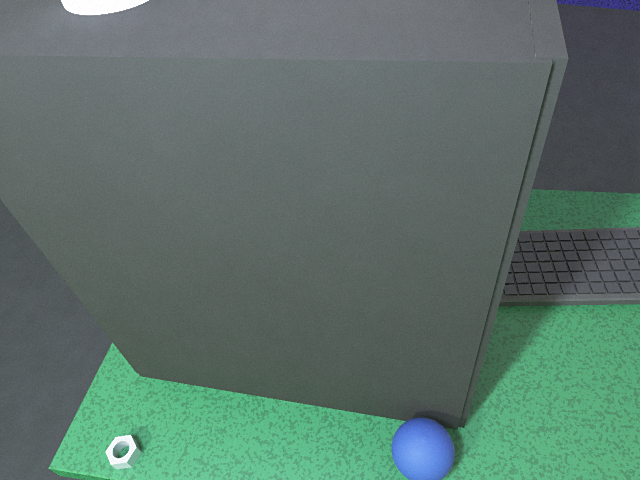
**What distance is there between the ball at pixel <423, 449> and the nut at pixel <117, 448>?**
362 mm

**What distance is there between the surface at <102, 122> and the surface at <220, 15>?**
107 mm

**What distance is there between the surface at <618, 221> and the surface at <25, 22>?**
795 mm

